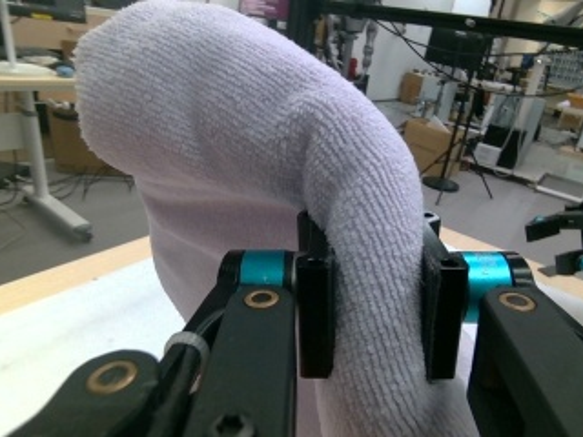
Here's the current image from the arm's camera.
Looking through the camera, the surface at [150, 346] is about 34.3 centimeters away.
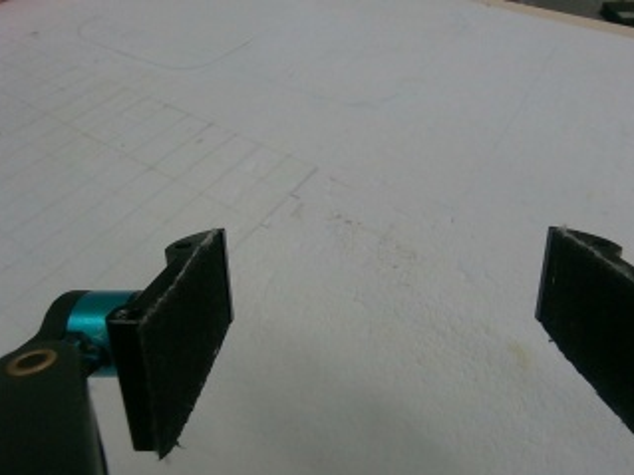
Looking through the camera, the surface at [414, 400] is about 15.0 centimeters away.
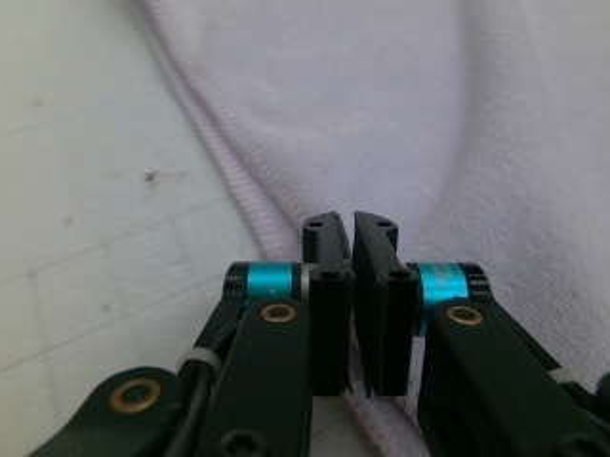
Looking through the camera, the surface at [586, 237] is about 13.0 centimeters away.
